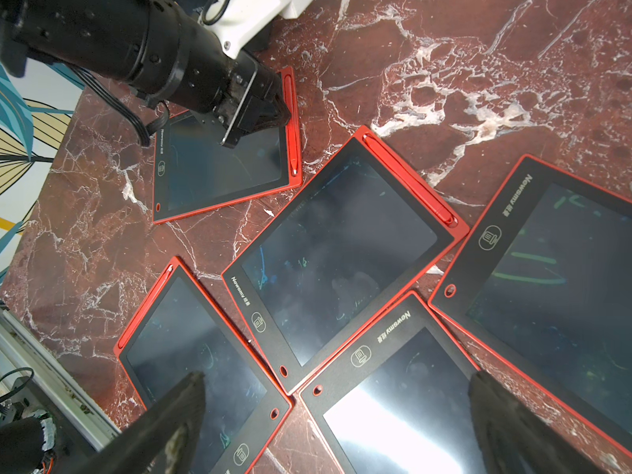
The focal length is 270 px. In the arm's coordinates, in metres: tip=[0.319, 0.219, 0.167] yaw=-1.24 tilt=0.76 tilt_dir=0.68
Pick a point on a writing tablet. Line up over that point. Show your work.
Writing tablet: pixel (366, 227)
Where the gripper would land: (389, 336)
Error right in the image ≈ -0.018 m
Error up in the image ≈ 0.092 m
Image right, in the arm's axes = (cos(yaw), sin(yaw)) = (cos(-1.24), sin(-1.24)) = (0.325, -0.946)
Image up, in the arm's axes = (-sin(yaw), cos(yaw)) = (0.946, 0.325)
Move = error right × image right + error up × image up = -0.018 × (0.325, -0.946) + 0.092 × (0.946, 0.325) = (0.081, 0.047) m
Goal = tip + move = (0.319, 0.219) + (0.081, 0.047) = (0.400, 0.266) m
Length of the move = √(0.081² + 0.047²) = 0.094 m
Lined up before moving (within 0.02 m)? 0.094 ≥ 0.02, so no
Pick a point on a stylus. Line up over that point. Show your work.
Stylus: pixel (379, 150)
Where the gripper would land: (389, 336)
Error right in the image ≈ -0.002 m
Error up in the image ≈ 0.164 m
Image right, in the arm's axes = (cos(yaw), sin(yaw)) = (cos(-1.24), sin(-1.24)) = (0.325, -0.946)
Image up, in the arm's axes = (-sin(yaw), cos(yaw)) = (0.946, 0.325)
Move = error right × image right + error up × image up = -0.002 × (0.325, -0.946) + 0.164 × (0.946, 0.325) = (0.154, 0.055) m
Goal = tip + move = (0.319, 0.219) + (0.154, 0.055) = (0.473, 0.274) m
Length of the move = √(0.154² + 0.055²) = 0.164 m
Lined up before moving (within 0.02 m)? 0.164 ≥ 0.02, so no
